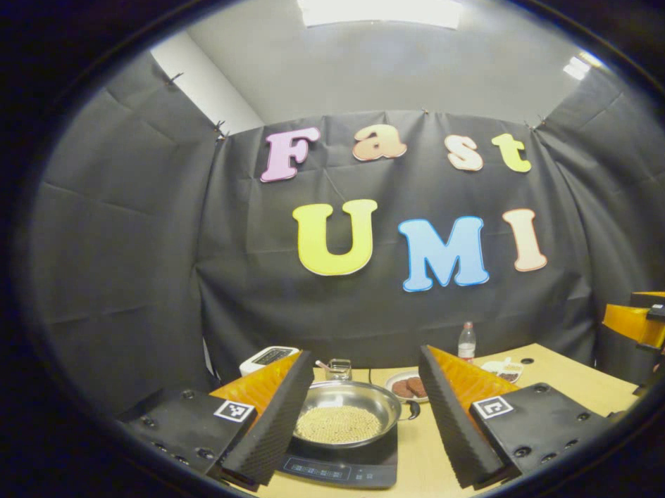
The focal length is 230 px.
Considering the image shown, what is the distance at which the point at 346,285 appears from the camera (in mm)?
852

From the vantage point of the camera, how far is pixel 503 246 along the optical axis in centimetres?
74.5

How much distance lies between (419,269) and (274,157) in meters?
0.928

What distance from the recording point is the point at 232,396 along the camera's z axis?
0.077 m

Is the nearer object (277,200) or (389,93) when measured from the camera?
(277,200)

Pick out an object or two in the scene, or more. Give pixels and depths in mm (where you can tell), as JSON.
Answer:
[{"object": "pot", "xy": [346, 412], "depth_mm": 429}, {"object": "cooktop", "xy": [344, 466]}]

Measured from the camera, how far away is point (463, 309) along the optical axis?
0.750 metres

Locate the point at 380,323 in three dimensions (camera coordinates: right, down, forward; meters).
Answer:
(0.179, 0.332, 0.816)

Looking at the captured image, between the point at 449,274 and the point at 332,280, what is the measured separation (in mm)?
462

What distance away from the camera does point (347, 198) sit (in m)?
0.920

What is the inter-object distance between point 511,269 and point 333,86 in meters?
2.302

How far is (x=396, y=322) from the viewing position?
805 mm

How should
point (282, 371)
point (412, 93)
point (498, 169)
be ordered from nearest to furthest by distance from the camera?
point (282, 371)
point (498, 169)
point (412, 93)

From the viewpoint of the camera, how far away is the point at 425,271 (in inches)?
31.90

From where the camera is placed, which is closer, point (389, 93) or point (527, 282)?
point (527, 282)

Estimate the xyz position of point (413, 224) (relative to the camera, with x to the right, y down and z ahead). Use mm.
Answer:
(317, -110, 837)

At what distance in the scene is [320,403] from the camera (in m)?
0.470

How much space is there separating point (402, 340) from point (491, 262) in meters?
0.516
